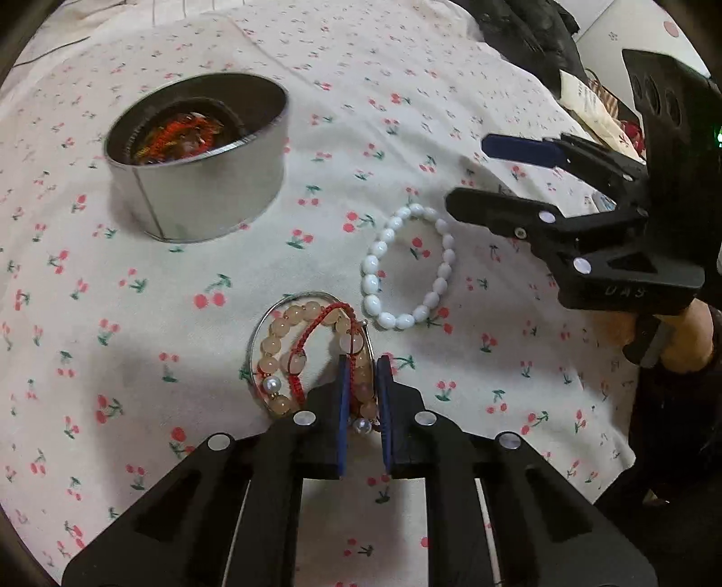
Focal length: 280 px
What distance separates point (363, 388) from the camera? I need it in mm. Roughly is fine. about 113 millimetres
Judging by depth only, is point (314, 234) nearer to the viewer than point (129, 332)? no
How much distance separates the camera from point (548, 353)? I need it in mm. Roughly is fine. about 149 millimetres
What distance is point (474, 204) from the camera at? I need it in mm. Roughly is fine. about 115 millimetres
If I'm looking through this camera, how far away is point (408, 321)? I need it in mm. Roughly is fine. about 137 millimetres
